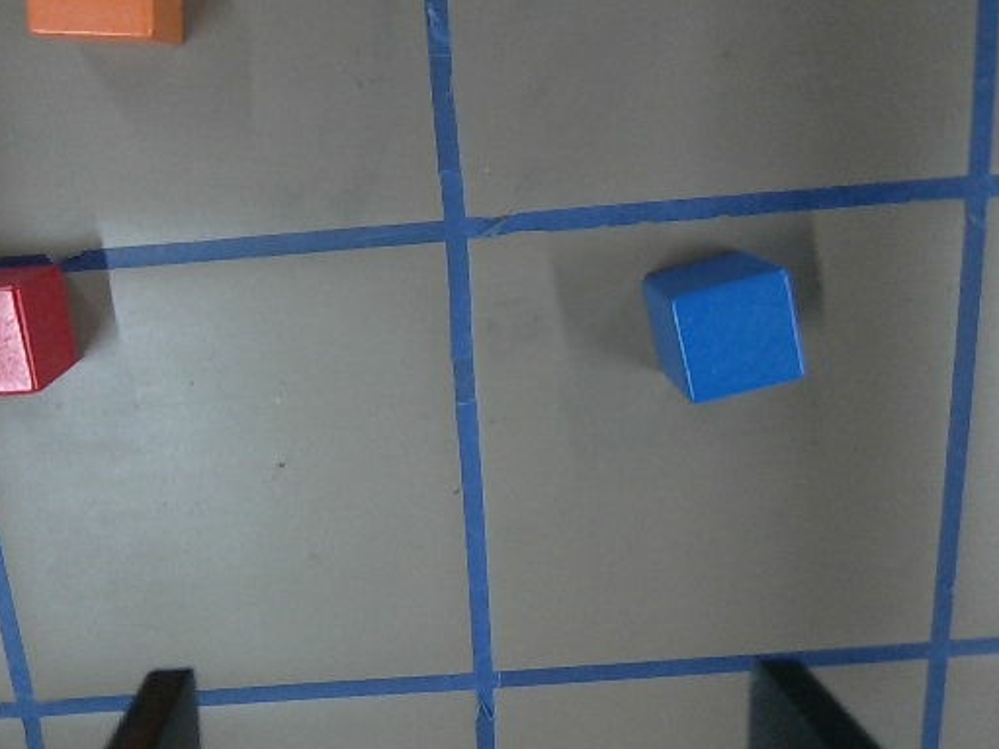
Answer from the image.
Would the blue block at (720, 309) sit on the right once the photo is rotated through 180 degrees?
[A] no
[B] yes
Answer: [A]
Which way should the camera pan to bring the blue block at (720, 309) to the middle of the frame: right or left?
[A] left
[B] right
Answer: [B]
